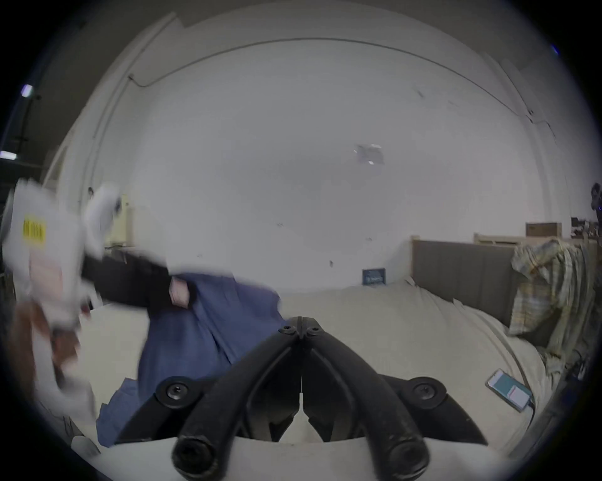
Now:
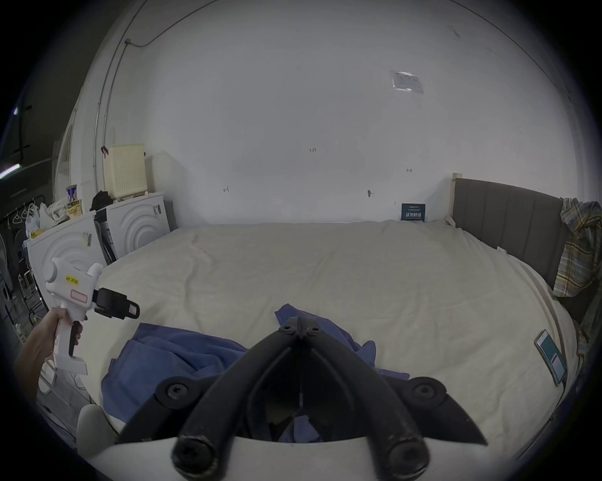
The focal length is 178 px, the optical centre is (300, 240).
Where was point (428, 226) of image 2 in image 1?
[388, 287]
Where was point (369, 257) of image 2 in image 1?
[325, 329]
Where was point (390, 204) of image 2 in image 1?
[351, 272]
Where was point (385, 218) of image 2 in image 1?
[347, 285]
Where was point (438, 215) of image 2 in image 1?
[398, 276]
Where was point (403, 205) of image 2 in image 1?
[364, 271]
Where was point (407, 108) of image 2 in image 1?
[366, 180]
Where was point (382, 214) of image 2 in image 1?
[344, 281]
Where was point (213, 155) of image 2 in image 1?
[189, 221]
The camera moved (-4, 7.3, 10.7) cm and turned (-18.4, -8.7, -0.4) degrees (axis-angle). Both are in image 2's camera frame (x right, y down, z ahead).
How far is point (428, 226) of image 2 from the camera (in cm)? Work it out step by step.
Match in image 1: (388, 287)
Lens distortion: too large to triangulate
Depth by eye ≈ 85.0 cm
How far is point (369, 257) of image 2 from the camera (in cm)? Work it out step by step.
Match in image 1: (325, 329)
Lens distortion: too large to triangulate
Depth by eye ≈ 57.7 cm
